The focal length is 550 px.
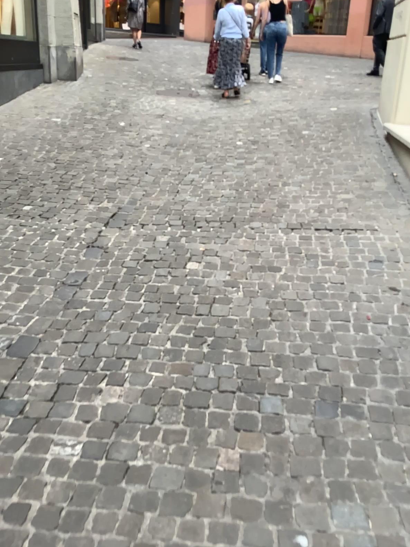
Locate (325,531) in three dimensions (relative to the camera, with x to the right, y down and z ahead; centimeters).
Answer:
(36, 78, 167)

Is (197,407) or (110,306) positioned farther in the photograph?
(110,306)

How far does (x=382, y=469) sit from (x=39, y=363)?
1.49m

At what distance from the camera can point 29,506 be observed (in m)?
1.76

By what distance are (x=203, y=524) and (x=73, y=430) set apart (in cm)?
64

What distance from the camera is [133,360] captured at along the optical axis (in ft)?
8.16

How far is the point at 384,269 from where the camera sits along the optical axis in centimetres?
324

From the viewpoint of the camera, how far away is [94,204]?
4276 mm

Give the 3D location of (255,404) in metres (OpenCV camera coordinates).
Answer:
(0.20, 0.52, 2.20)

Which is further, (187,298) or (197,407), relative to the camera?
(187,298)

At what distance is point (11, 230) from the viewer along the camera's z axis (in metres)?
3.79

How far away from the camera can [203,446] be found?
200 cm

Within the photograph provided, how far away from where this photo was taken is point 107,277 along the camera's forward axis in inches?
127

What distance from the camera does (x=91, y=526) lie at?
5.53 ft

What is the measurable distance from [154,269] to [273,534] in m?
1.89

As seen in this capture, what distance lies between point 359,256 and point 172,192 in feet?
5.80

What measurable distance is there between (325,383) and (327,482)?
52 centimetres

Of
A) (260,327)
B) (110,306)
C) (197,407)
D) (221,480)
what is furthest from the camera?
(110,306)

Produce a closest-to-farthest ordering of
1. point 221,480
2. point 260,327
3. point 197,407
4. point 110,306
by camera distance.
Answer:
point 221,480 < point 197,407 < point 260,327 < point 110,306

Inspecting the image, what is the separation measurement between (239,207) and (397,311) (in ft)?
5.65

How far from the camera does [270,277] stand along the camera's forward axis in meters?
3.19

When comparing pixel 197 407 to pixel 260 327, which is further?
pixel 260 327

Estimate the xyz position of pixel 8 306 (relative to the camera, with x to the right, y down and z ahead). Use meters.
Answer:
(-1.02, 0.17, 2.90)
